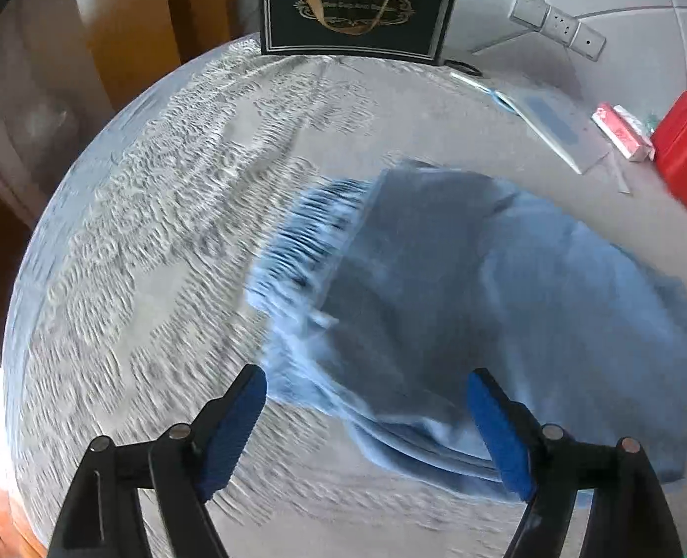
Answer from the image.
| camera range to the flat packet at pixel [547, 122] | 11.6 inches. |
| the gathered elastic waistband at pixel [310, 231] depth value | 7.0 inches. |
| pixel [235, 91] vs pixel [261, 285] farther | Pixel [235, 91]. |
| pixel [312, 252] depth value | 6.7 inches. |
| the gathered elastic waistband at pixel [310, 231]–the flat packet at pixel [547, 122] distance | 13.9 inches. |
